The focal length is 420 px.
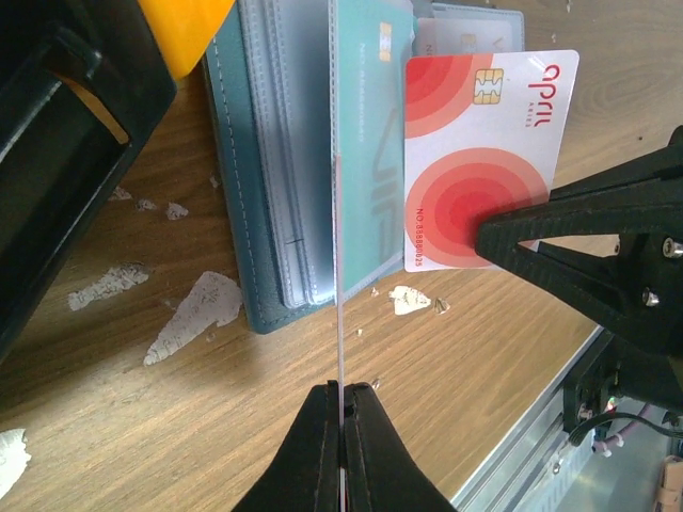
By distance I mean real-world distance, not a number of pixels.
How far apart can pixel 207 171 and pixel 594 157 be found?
30.7 cm

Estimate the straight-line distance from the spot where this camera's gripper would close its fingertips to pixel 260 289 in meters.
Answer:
0.049

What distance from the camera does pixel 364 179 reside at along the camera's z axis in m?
0.137

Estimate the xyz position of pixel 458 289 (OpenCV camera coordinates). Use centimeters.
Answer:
(6.1, 1.5, 21.4)

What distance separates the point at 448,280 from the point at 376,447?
0.498 feet

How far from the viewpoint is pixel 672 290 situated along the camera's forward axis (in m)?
0.140

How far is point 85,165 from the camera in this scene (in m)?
0.069

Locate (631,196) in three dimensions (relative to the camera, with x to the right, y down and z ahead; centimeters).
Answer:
(9.8, -2.1, 13.9)

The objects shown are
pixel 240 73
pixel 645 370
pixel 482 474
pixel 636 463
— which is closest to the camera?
pixel 240 73

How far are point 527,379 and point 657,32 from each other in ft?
1.100

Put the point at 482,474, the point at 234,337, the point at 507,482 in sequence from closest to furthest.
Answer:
1. the point at 234,337
2. the point at 482,474
3. the point at 507,482

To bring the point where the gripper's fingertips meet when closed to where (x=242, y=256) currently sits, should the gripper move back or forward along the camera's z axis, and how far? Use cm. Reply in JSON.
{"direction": "forward", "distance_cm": 3.0}

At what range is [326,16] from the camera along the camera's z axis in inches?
4.77

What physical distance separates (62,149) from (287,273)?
75 mm

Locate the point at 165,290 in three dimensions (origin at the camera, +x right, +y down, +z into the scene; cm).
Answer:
(-4.9, 0.8, 11.6)

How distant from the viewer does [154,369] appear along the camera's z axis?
0.385 ft

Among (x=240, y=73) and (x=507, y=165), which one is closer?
(x=240, y=73)

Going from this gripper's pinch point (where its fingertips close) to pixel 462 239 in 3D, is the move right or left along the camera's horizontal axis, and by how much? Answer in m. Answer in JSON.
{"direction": "right", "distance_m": 0.050}

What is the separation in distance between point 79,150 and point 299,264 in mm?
74

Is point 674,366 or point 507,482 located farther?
point 507,482

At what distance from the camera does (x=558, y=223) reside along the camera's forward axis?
14.9 cm

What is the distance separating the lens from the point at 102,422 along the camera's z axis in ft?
0.362

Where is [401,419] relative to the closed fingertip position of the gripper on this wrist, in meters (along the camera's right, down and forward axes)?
(0.029, 0.042, 0.103)

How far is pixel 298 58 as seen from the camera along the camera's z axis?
0.118 m

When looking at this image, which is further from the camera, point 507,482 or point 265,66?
point 507,482

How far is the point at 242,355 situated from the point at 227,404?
0.65 inches

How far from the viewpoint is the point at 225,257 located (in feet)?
0.417
